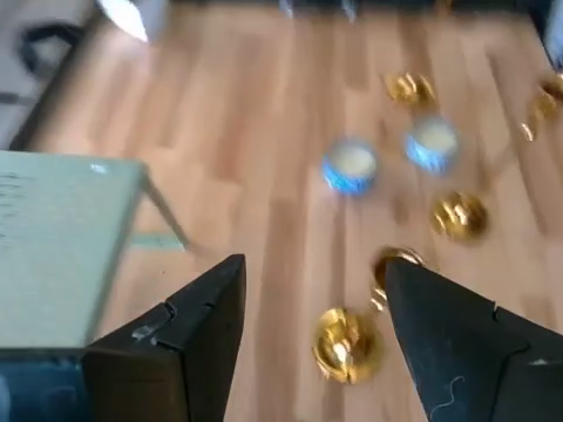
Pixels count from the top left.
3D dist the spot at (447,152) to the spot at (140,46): 492 mm
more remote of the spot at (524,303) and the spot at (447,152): The spot at (447,152)
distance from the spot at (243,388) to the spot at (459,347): 318 mm
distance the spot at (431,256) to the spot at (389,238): 48 mm
